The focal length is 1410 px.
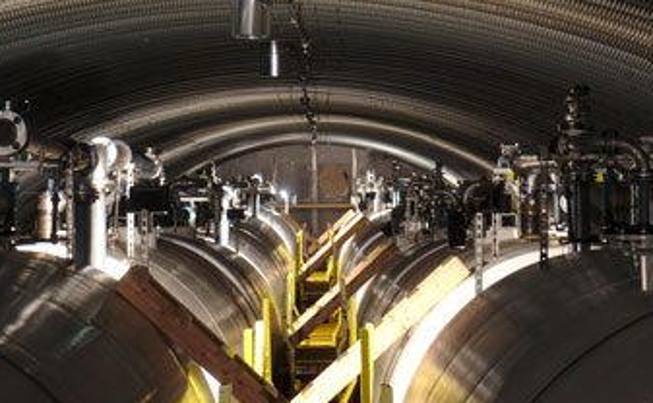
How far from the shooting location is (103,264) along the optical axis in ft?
25.8

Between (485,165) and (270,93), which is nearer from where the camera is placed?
(270,93)

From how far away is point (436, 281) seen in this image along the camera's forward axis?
30.6 ft

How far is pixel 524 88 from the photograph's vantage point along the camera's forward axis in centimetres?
1537

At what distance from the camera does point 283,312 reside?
67.6 feet

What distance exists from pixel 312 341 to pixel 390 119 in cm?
487

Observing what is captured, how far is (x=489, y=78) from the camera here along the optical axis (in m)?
15.6

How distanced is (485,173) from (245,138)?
6.26m

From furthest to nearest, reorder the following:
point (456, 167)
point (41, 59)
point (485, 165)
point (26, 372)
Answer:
point (456, 167), point (485, 165), point (41, 59), point (26, 372)

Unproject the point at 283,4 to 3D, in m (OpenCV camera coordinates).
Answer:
(-0.39, -1.80, 12.97)

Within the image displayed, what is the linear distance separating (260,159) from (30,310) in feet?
122

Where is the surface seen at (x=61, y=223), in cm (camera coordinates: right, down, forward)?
(-203, 17, 1072)

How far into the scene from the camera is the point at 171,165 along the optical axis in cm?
2935

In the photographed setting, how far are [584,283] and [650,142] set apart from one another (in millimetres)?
2748

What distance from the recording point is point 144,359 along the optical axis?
674cm

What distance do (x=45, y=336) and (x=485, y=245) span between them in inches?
210

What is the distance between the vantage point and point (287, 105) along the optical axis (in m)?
22.1

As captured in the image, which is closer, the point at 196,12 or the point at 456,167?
the point at 196,12

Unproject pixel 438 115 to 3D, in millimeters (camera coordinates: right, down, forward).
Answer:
(1621, -1243, 20400)

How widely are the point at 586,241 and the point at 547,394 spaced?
8.60ft

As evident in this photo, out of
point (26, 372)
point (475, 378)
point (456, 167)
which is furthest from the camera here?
point (456, 167)

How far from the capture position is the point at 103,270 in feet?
25.5

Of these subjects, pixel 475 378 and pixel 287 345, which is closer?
pixel 475 378
